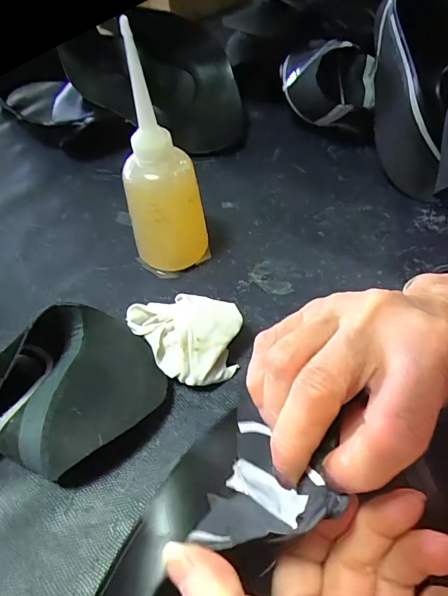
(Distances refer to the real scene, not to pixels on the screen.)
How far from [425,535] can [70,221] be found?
38.6 centimetres

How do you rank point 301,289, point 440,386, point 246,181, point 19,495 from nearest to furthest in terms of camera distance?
1. point 440,386
2. point 19,495
3. point 301,289
4. point 246,181

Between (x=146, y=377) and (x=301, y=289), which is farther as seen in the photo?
(x=301, y=289)

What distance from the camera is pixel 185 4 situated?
64.7cm

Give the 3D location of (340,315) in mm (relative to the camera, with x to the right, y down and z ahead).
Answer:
(48, 7, 172)

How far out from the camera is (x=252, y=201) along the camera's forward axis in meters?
0.425

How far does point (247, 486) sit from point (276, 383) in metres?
0.075

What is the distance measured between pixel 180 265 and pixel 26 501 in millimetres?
208

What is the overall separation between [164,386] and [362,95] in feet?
1.250

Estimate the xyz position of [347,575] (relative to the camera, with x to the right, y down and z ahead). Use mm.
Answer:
(47, 106, 160)

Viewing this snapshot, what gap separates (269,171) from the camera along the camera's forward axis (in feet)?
1.462

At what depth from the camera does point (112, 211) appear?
16.80 inches

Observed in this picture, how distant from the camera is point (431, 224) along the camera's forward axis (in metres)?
0.392

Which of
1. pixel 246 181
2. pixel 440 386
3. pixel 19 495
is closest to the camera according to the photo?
pixel 440 386

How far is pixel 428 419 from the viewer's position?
0.133m

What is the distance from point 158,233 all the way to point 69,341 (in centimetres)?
10.9

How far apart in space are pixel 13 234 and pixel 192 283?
0.186 meters

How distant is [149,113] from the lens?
29.3 centimetres

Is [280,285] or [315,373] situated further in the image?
[280,285]

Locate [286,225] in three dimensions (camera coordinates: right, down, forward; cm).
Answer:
(6.0, -7.0, 40.3)

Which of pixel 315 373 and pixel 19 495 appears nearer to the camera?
pixel 315 373

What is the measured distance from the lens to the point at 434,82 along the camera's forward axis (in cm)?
38.9

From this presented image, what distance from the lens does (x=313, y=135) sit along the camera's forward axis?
0.466m
